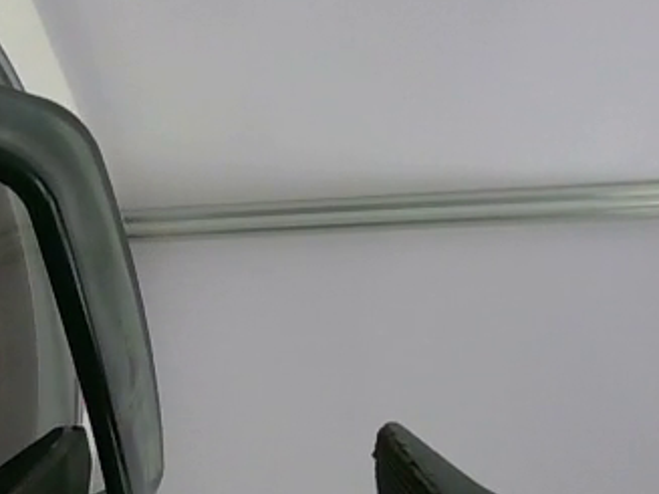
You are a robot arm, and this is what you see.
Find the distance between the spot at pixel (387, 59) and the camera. About 78.2 centimetres.
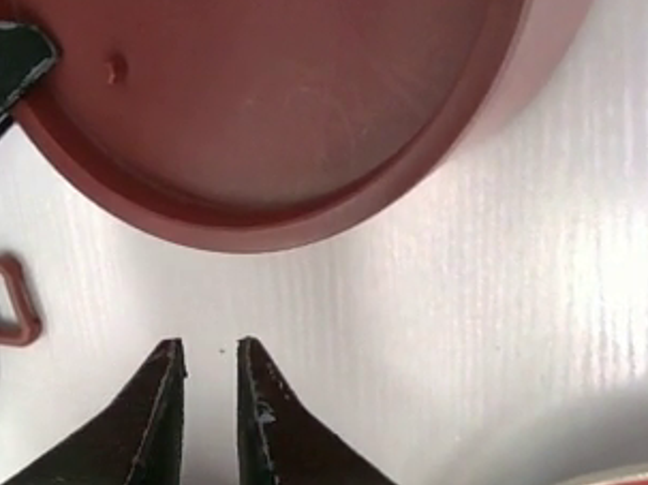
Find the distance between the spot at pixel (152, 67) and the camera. About 19.6 centimetres.
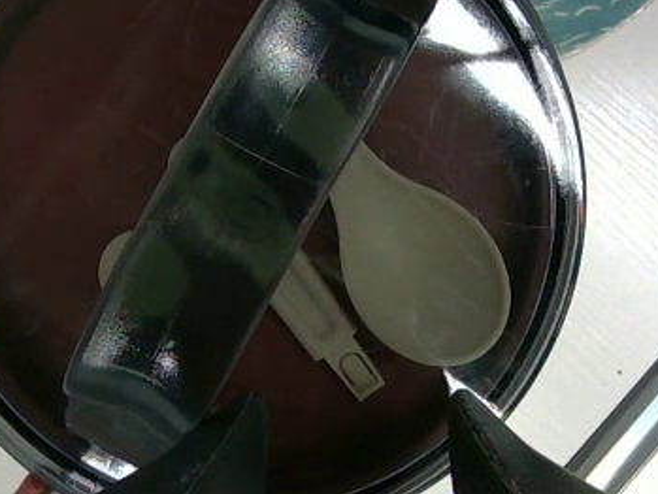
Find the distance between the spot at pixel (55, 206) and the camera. About 15.9 centimetres.
